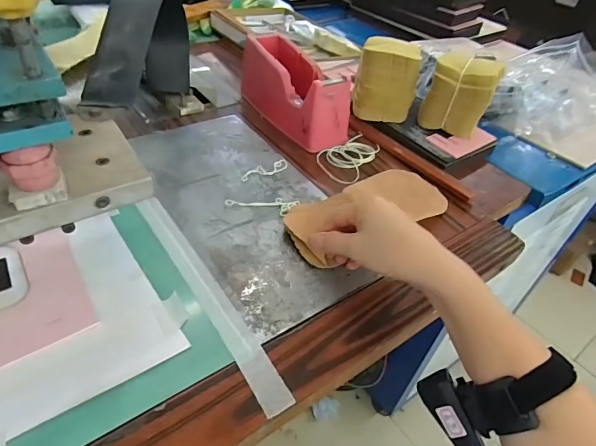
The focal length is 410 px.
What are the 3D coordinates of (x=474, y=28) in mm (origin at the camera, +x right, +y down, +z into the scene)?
(398, -438, 930)

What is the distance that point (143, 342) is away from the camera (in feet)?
1.097

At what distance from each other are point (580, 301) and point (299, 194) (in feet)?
4.572

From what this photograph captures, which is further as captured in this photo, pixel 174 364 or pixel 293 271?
pixel 293 271

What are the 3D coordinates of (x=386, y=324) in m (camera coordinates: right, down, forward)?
(0.080, 0.091, 0.371)

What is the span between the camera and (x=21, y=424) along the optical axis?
280 millimetres

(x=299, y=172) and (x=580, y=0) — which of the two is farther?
(x=580, y=0)

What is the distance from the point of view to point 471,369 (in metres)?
0.322

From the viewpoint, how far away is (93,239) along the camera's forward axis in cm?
40.6

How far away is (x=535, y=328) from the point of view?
132.6 centimetres

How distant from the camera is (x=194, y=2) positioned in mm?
859

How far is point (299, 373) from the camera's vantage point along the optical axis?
0.333 m

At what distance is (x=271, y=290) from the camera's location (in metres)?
0.386

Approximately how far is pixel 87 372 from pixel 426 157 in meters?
0.456

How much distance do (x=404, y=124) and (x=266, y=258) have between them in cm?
32.0

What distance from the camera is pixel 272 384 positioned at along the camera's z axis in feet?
1.051

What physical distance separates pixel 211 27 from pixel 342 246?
0.653 meters

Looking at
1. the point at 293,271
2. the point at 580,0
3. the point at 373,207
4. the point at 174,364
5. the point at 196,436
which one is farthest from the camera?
the point at 580,0

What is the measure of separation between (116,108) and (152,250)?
0.138m

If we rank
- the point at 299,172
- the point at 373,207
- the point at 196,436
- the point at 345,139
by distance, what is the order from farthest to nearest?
1. the point at 345,139
2. the point at 299,172
3. the point at 373,207
4. the point at 196,436

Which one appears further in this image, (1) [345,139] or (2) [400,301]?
(1) [345,139]

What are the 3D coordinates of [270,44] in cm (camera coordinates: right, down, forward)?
(-4.1, -26.7, 61.7)

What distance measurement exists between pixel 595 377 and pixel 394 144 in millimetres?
1189
